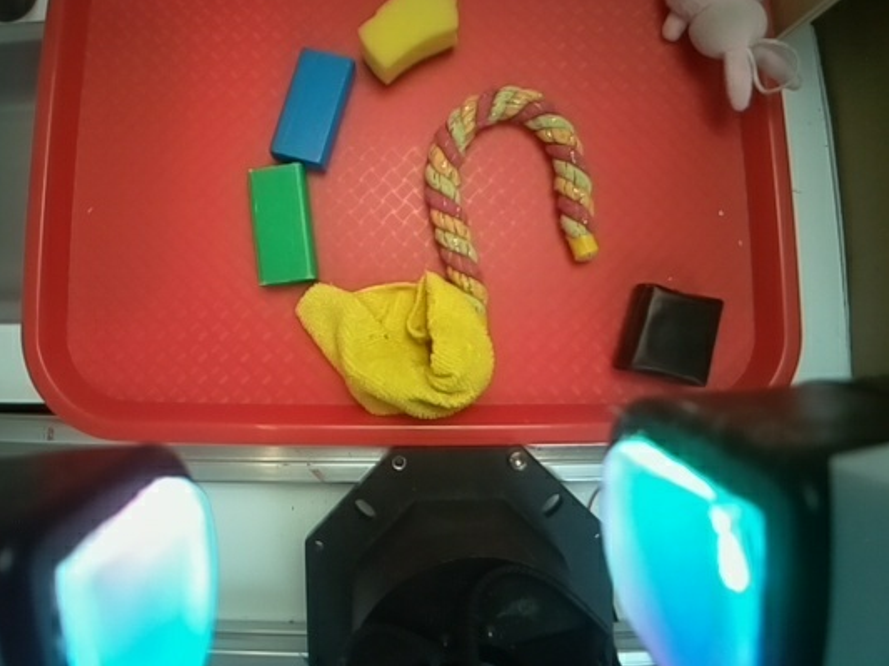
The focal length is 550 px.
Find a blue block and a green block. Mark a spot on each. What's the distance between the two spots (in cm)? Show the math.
Blue block: at (314, 109), depth ≈ 27.9 cm
Green block: at (284, 226), depth ≈ 27.2 cm
Gap across the image ≈ 6.2 cm
Depth gap = 27.9 − 27.2 = 0.7 cm
Total distance = √(gap across the image² + depth gap²) = √(6.2² + 0.7²) = 6.2 cm
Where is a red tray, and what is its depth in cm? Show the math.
Pixel: (157, 363)
Edge pixels: (32, 171), (786, 171)
Span in the image = 786 − 32 = 754 px
True span ≈ 39.4 cm
Distance = focal length × true span / span in the image = 550 × 39.4 / 754 = 28.7 cm
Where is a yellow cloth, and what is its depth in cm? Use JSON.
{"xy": [401, 343], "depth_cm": 26.9}
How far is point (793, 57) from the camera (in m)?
0.26
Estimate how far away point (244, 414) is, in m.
0.27
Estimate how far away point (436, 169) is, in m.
0.28
